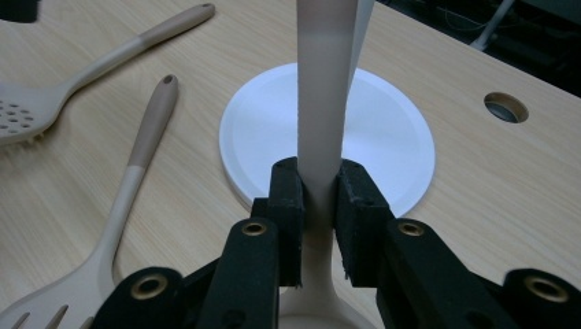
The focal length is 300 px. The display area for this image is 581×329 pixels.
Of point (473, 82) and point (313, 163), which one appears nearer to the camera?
point (313, 163)

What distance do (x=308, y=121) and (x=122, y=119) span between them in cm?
28.7

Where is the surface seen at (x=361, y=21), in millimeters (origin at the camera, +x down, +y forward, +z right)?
(-93, 194, 46)

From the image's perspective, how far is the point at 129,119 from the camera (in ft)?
0.976

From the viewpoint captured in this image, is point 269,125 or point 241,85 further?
point 241,85

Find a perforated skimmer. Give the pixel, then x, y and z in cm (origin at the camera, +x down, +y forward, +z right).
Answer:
[103,62], at (-11.0, 32.1, -20.2)

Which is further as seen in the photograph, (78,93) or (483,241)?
(78,93)

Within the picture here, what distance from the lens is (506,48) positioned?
1.527 m

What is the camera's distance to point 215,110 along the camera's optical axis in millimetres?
312

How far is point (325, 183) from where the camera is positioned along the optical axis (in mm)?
77

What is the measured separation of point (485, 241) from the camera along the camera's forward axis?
24.9cm

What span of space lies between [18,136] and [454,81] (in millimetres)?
455

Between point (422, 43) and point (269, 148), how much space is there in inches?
11.13

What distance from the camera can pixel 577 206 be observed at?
10.86 inches

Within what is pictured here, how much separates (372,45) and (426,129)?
0.155m

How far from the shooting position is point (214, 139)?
29.0 cm

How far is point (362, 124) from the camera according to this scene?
29.9 cm

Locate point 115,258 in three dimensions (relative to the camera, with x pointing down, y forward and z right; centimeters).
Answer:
(7.1, 22.2, -13.1)
